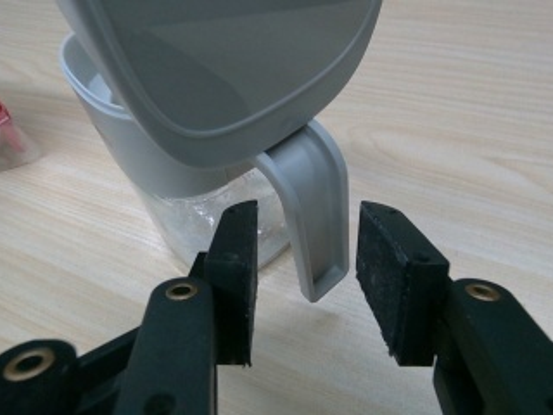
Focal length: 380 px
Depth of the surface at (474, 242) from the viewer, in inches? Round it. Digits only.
7
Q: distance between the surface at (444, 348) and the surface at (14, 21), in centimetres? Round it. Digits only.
51
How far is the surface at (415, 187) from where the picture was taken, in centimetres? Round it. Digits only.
21
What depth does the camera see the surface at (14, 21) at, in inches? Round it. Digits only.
16
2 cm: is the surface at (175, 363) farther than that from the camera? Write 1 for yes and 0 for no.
1
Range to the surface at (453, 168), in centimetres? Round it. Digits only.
22
